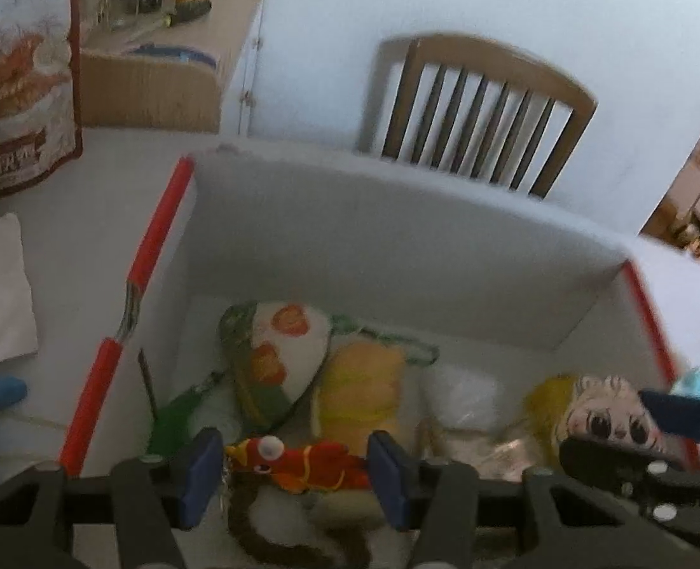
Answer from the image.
From where this photo was taken, how far away is point (16, 244)? In inches, please. Roughly is fine. Reply in plain English. The distance between the lens and point (16, 244) is 10 inches.
What is the distance between the camera and point (514, 44)? In inches, please. Roughly is fine. Reply in plain English. In this image, the depth of point (514, 44) is roughly 35 inches.
Point (99, 314) or point (109, 47), farther from camera? Reply in plain English. Measured from the camera, the farther of point (99, 314) and point (109, 47) is point (109, 47).
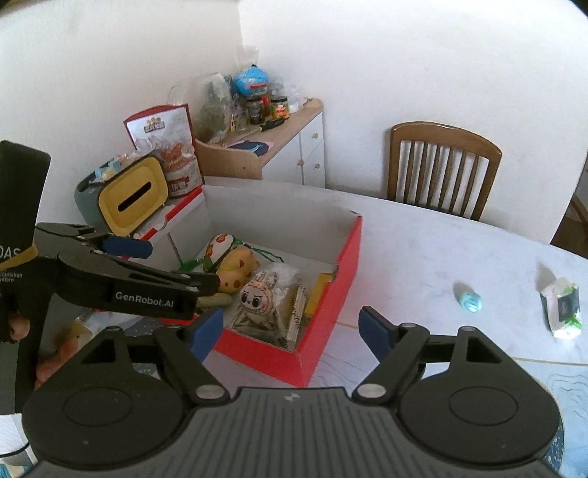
From where this photo was taken, how far away is point (141, 98)? In inches, please. Roughly is fine. Reply in plain English. The distance between the lens and point (141, 98) is 25 inches.
What is the distance between the camera and point (302, 141)? In inches, please. Roughly is fine. Reply in plain English. In this image, the depth of point (302, 141) is roughly 36 inches.
Point (266, 104) or point (75, 149), farther from camera? Reply in plain English. Measured from the camera, the farther of point (266, 104) and point (75, 149) is point (266, 104).
